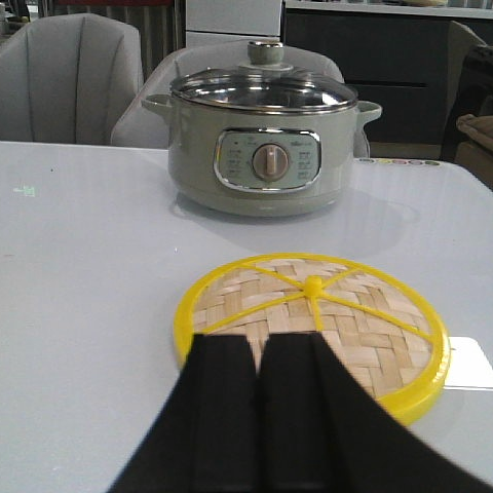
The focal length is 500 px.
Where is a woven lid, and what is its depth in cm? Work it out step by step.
Location: (386, 334)
Opposite edges: (191, 288), (447, 362)
Span in the image = √((447 - 191)² + (362 - 288)²) = 266 px
Actual span ≈ 21.5 cm
Distance from the camera = focal length × actual span / span in the image = 500 × 21.5 / 266 = 40.4 cm
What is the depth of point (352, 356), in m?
0.356
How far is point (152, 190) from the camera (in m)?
0.705
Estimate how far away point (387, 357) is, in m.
0.362
